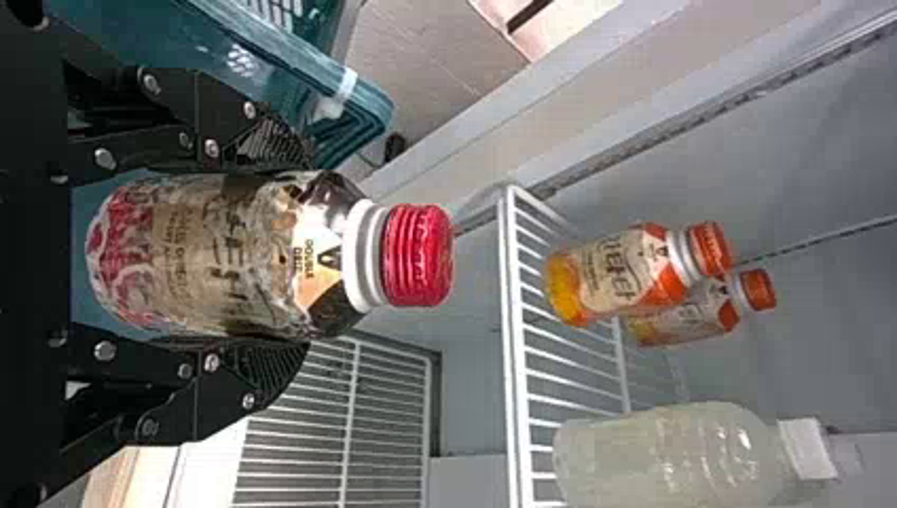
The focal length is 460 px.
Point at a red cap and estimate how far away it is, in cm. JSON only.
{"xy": [417, 257], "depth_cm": 16.2}
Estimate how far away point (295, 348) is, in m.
0.172
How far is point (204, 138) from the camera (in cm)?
13.0
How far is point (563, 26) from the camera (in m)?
1.206
